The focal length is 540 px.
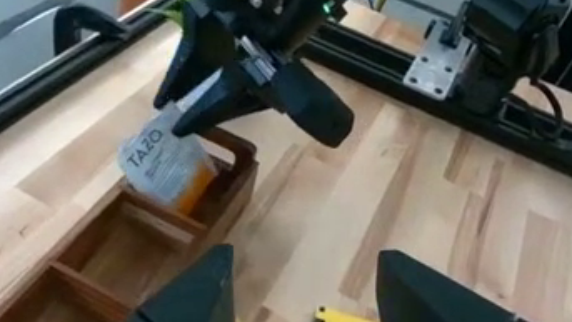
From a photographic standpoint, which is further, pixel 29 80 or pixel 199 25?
pixel 29 80

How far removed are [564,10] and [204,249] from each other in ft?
1.330

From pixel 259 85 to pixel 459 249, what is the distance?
9.85 inches

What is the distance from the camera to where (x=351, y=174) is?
0.518 m

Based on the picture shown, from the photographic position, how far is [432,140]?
1.905 feet

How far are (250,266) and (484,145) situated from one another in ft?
1.027

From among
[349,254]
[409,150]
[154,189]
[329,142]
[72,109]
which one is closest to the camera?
[329,142]

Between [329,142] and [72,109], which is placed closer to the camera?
[329,142]

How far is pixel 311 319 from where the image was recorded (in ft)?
1.296

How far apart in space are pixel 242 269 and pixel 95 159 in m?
0.165

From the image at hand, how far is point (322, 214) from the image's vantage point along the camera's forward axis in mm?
473

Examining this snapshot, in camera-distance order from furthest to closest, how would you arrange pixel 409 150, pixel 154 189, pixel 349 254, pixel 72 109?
pixel 409 150 → pixel 72 109 → pixel 349 254 → pixel 154 189

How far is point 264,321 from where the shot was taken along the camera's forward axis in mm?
385

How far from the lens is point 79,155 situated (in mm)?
462

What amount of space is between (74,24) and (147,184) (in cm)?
26.9

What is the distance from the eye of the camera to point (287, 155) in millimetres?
517

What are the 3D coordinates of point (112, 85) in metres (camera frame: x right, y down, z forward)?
(-0.174, -0.075, 0.537)

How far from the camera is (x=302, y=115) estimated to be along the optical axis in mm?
322

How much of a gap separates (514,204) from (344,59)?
0.243 metres

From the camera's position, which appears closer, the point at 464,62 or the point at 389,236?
the point at 389,236

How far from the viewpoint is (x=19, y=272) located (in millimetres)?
371

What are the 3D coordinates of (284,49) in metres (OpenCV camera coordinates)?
(-0.002, -0.073, 0.356)

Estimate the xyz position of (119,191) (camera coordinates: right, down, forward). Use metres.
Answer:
(-0.120, 0.022, 0.381)
